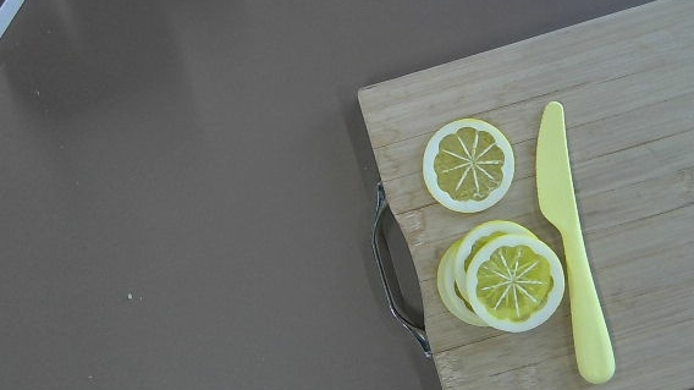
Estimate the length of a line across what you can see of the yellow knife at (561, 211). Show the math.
True size ≈ 16.7 cm
Opposite edges: (542, 114), (597, 383)
Size in the image = √((597 - 542)² + (383 - 114)²) = 275 px
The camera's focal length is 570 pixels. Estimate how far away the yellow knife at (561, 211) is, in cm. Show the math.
Distance = focal length · true size / size in the image = 570 · 16.7 / 275 = 34.6 cm
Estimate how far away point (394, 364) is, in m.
0.37
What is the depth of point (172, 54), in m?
0.39
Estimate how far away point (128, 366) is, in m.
0.37
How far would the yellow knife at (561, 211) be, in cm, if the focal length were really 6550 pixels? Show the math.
Distance = focal length · true size / size in the image = 6550 · 16.7 / 275 = 397.8 cm
